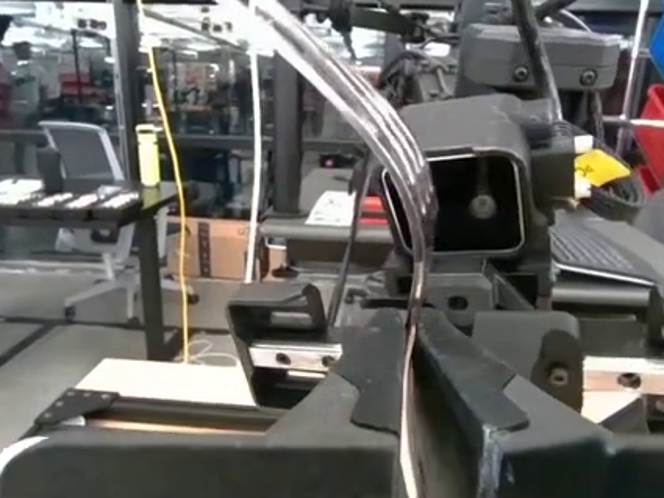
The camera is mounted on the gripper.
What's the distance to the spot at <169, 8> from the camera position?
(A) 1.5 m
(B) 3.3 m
B
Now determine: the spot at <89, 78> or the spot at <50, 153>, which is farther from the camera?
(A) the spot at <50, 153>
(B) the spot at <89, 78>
B
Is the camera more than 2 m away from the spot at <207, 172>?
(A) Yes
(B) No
A
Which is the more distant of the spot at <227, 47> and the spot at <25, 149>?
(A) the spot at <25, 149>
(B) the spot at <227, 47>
B
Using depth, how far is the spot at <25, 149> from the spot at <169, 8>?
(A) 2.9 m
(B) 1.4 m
B
